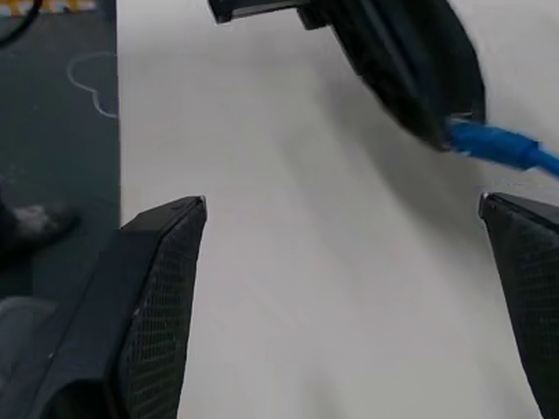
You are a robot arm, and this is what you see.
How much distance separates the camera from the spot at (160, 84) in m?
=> Estimated at 0.320 m.
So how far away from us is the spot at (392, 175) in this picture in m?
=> The depth is 0.254 m.
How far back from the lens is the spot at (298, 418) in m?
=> Depth: 0.196 m.
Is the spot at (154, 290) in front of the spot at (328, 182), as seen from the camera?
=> Yes
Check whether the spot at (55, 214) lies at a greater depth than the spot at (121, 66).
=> Yes
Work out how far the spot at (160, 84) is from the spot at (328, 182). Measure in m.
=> Somewhere around 0.129 m.
